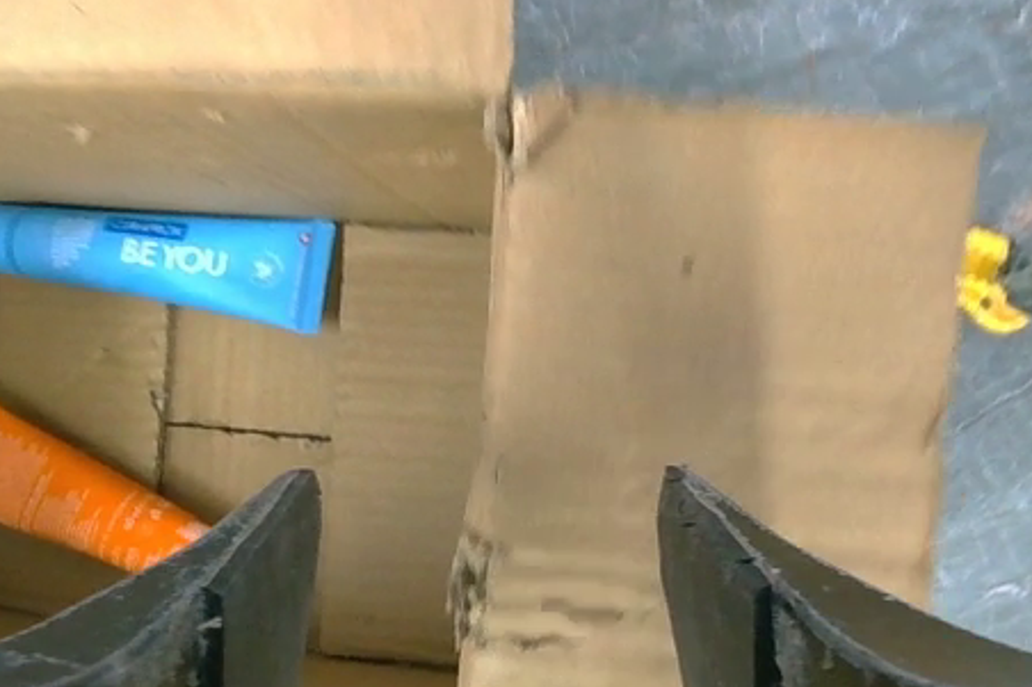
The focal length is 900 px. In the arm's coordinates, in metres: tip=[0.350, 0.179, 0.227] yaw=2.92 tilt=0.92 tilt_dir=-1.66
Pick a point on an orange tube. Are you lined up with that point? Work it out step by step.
Orange tube: pixel (14, 475)
Going straight down, the gripper lands at: (506, 484)
Offset right in the picture ~ -0.225 m
Offset up in the picture ~ -0.011 m
Picture right, in the arm's axes = (cos(yaw), sin(yaw)) = (cos(2.92), sin(2.92)) = (-0.976, 0.220)
Picture up, in the arm's axes = (-sin(yaw), cos(yaw)) = (-0.220, -0.976)
Move = offset right * picture right + offset up * picture up = -0.225 * (-0.976, 0.220) + (-0.011) * (-0.220, -0.976) = (0.222, -0.039) m
Goal = tip + move = (0.350, 0.179) + (0.222, -0.039) = (0.572, 0.140) m
Distance to move = sqrt(0.222**2 + (-0.039)**2) = 0.225 m
Lined up (within 0.02 m)? 0.225 >= 0.02, so no
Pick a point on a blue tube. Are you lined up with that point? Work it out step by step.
Blue tube: pixel (247, 268)
Going straight down, the gripper lands at: (506, 484)
Offset right in the picture ~ -0.129 m
Offset up in the picture ~ 0.070 m
Picture right, in the arm's axes = (cos(yaw), sin(yaw)) = (cos(2.92), sin(2.92)) = (-0.976, 0.220)
Picture up, in the arm's axes = (-sin(yaw), cos(yaw)) = (-0.220, -0.976)
Move = offset right * picture right + offset up * picture up = -0.129 * (-0.976, 0.220) + 0.070 * (-0.220, -0.976) = (0.111, -0.097) m
Goal = tip + move = (0.350, 0.179) + (0.111, -0.097) = (0.461, 0.082) m
Distance to move = sqrt(0.111**2 + (-0.097)**2) = 0.147 m
Lined up (within 0.02 m)? 0.147 >= 0.02, so no
